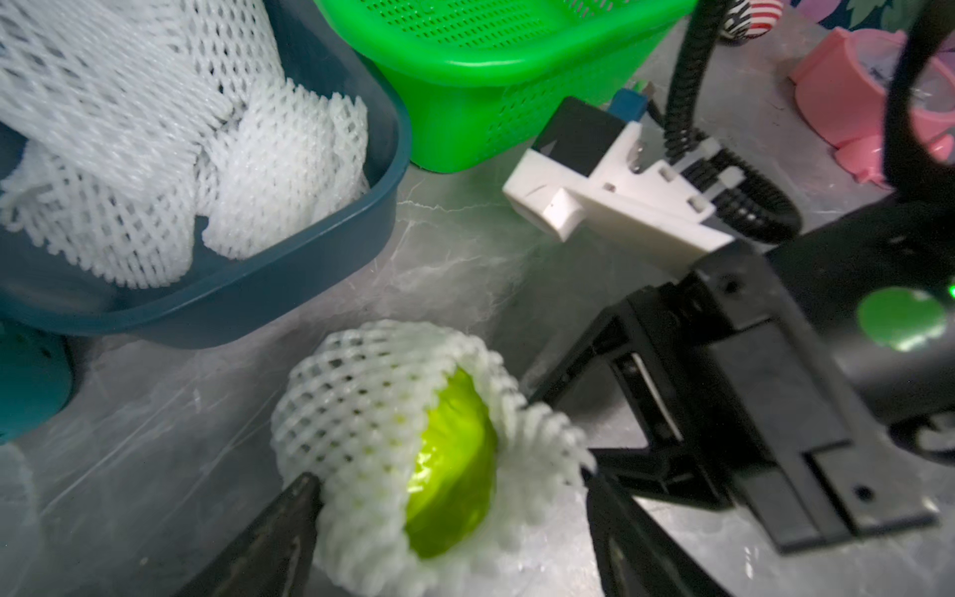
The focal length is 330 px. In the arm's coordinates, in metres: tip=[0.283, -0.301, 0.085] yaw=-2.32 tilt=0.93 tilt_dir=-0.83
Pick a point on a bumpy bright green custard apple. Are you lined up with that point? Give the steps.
Bumpy bright green custard apple: at (453, 466)
Going straight down, the gripper lands at: (443, 484)
Offset right in the image ≈ -0.002 m
Offset up in the image ≈ 0.005 m
Image right, in the arm's axes = (cos(yaw), sin(yaw)) = (cos(-2.32), sin(-2.32)) = (-0.681, -0.732)
Image up, in the arm's axes = (-sin(yaw), cos(yaw)) = (0.732, -0.681)
Move = offset right · image right + offset up · image up = -0.002 · (-0.681, -0.732) + 0.005 · (0.732, -0.681) = (0.005, -0.002) m
New position = tip + move = (0.283, -0.301) + (0.005, -0.002) = (0.288, -0.303) m
Length of the move = √(0.005² + (-0.002)²) = 0.005 m
Lined up (within 0.02 m)? 0.005 < 0.02, so yes
